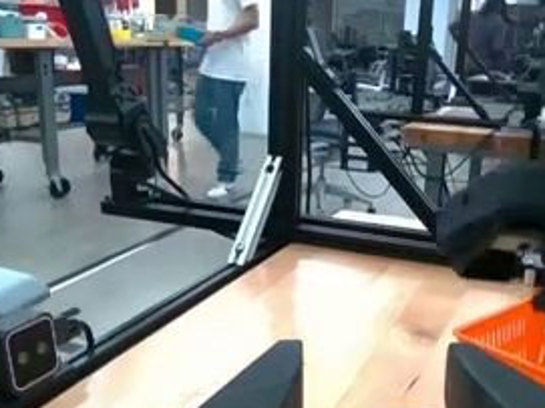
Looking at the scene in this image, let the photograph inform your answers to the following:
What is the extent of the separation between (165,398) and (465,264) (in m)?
0.28

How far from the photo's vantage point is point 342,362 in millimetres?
516

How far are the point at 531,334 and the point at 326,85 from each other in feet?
1.33

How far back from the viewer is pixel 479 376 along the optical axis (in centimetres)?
8.7

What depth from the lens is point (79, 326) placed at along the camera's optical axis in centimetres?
51.5

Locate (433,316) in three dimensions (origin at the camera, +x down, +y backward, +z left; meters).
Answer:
(0.107, -0.605, -0.154)

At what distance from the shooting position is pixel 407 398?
0.46 m

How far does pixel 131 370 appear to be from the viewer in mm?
504

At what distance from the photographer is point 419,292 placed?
66.2cm

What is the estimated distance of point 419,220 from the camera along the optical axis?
81.5cm

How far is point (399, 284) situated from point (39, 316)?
0.37m

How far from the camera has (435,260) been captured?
74.6cm

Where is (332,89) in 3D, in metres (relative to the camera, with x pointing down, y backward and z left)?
(-0.137, -0.801, -0.075)

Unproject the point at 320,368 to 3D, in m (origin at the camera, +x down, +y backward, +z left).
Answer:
(0.131, -0.505, -0.039)

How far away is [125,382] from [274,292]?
0.21m

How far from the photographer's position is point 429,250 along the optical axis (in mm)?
746
